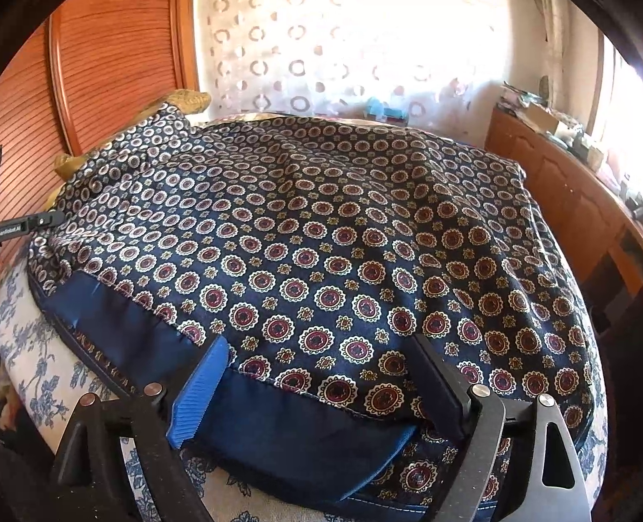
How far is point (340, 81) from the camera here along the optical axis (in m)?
1.61

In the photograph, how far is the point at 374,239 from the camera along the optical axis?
15.3 centimetres

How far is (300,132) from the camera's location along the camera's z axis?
0.876 ft

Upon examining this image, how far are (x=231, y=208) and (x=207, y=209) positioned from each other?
0.02 metres

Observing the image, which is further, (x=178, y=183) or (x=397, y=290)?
(x=178, y=183)

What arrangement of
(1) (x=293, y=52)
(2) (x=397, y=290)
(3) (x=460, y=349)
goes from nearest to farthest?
(3) (x=460, y=349) < (2) (x=397, y=290) < (1) (x=293, y=52)

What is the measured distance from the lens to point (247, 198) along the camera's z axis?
0.19 meters

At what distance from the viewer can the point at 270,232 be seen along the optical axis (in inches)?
6.39

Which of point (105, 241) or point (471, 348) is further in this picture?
point (105, 241)

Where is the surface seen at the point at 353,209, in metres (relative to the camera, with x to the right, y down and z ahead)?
(0.022, -0.035, 0.170)

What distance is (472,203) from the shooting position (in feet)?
0.62

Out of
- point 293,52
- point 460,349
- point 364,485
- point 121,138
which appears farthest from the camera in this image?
point 293,52

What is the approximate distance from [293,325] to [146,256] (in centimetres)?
10.9

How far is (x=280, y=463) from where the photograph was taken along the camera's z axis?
2.91 inches

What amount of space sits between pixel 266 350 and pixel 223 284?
1.78 inches

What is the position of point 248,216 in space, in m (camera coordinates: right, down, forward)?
(-0.051, -0.031, 0.173)

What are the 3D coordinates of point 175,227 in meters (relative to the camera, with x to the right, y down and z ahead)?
(-0.104, -0.025, 0.161)

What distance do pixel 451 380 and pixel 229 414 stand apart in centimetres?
8.7

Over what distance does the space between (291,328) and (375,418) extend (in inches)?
2.21

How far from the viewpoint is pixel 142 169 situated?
23.0 centimetres

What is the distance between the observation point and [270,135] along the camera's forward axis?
270 millimetres

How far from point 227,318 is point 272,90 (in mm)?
2170

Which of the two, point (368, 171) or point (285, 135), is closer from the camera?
point (368, 171)
